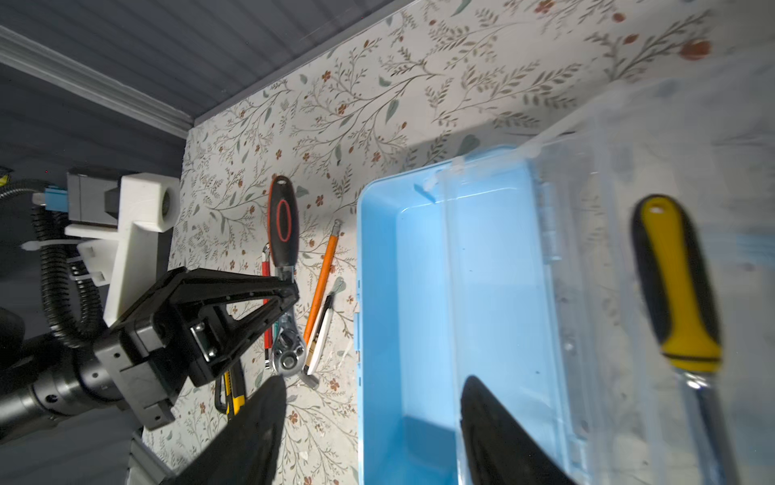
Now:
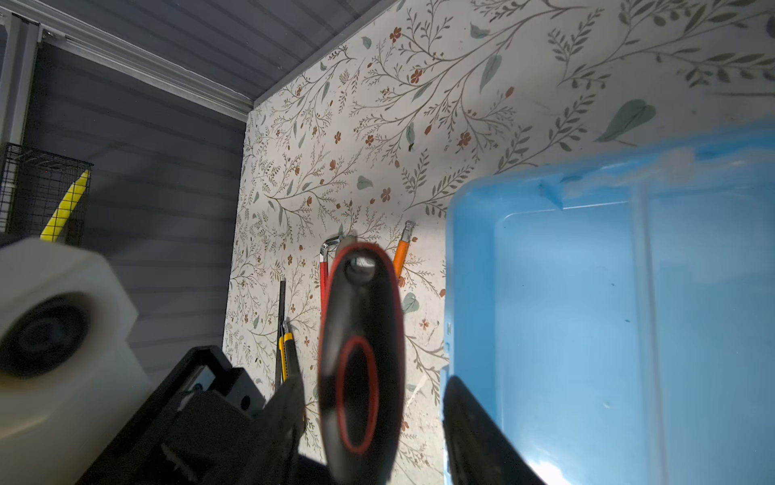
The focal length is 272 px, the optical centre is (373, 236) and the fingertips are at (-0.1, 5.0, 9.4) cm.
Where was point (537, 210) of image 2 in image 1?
[420, 204]
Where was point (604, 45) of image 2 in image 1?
[454, 100]
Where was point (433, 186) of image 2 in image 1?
[355, 192]
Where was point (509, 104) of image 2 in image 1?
[403, 133]
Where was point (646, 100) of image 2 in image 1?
[475, 135]
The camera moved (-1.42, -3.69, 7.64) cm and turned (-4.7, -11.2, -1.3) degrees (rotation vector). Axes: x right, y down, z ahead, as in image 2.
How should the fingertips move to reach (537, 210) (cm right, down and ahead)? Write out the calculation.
In image 1: (420, 204)
Lens distortion: small
With the camera's turn undone = (420, 204) rotated by (4.7, 11.2, 1.3) degrees = (480, 180)
Disparity in x = 480 - 537 = -57 px
Pixels from centre = 480 - 373 = 107 px
Depth = (focal length × move right - pixels from centre × move ahead) / disparity = (272 × (-1.42) - 107 × 7.64) / (-57) = (-386.24 - 817.48) / (-57) = -1203.72 / (-57) = 21.1 cm
Right of the camera = (x - centre x) × depth / focal length = (537 - 373) × 21.1 / 272 = 12.7 cm
Down from the camera = (y - centre y) × depth / focal length = (210 - 236) × 21.1 / 272 = -2.0 cm
From the fingertips = (right, down, depth) - fingertips = (12.7, -2.0, 21.1) - (-0.1, 5.0, 9.4) = (12.8, -7.0, 11.7) cm
Is that point where the fingertips would close? no
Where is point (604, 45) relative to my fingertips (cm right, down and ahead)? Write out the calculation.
In image 1: (454, 100)
Lens distortion: small
With the camera's turn undone = (454, 100) rotated by (4.7, 11.2, 1.3) degrees = (526, 60)
Disparity in x = 526 - 604 = -78 px
Pixels from centre = 526 - 373 = 153 px
Depth = (focal length × move right - pixels from centre × move ahead) / disparity = (272 × (-1.42) - 153 × 7.64) / (-78) = (-386.24 - 1168.92) / (-78) = -1555.16 / (-78) = 19.9 cm
Right of the camera ≈ 17.0 cm
Down from the camera ≈ -13.1 cm
From the fingertips = (right, down, depth) - fingertips = (17.0, -13.1, 19.9) - (-0.1, 5.0, 9.4) = (17.1, -18.1, 10.5) cm
Is that point where the fingertips would close? no
